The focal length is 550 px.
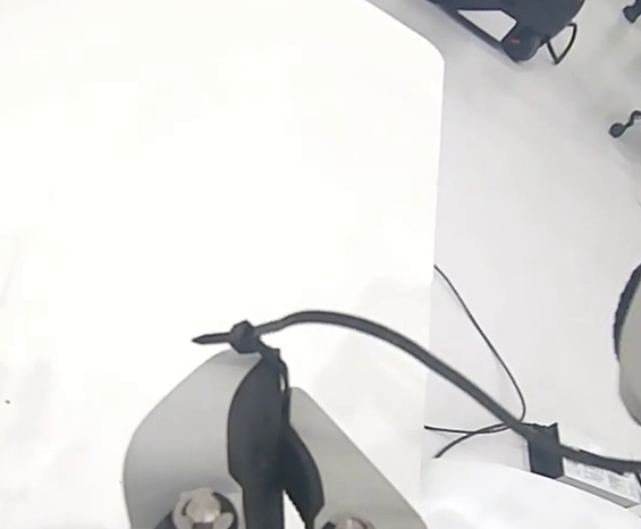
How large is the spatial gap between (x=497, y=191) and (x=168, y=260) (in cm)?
177.9

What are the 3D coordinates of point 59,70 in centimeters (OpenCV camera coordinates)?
(-16.6, -12.3, 36.3)

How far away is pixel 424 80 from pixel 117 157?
1.192 ft

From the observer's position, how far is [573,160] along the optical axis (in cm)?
234.8

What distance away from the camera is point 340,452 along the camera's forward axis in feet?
0.334

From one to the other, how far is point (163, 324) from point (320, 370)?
0.094 m

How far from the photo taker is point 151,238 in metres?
0.315

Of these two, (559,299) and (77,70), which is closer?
(77,70)

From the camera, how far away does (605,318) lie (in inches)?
71.49

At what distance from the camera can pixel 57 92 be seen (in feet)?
1.151

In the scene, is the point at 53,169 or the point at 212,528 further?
the point at 53,169

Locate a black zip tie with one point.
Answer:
(243, 335)

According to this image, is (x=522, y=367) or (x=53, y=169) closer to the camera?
(x=53, y=169)

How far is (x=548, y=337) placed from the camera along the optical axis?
1612 mm

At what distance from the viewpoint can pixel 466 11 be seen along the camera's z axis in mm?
2484

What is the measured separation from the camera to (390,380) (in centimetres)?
33.6

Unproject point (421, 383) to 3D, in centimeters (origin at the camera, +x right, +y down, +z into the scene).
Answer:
(6.5, 7.5, 34.6)

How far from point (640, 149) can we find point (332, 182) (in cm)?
277.2
